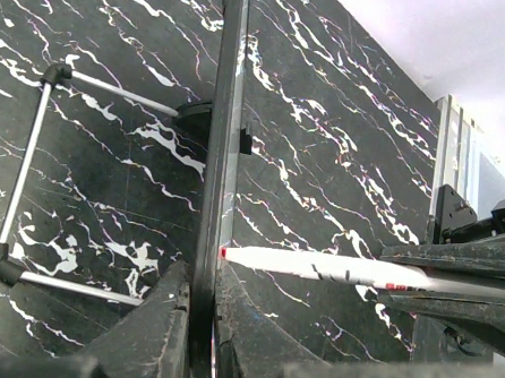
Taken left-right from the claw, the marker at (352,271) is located 5.5 cm right.
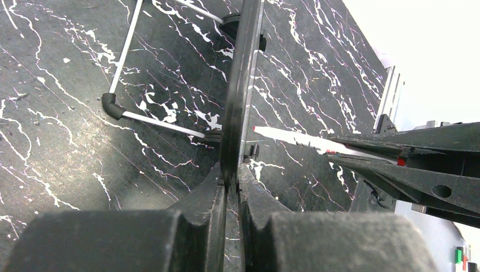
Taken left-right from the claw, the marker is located 7.6 cm right.
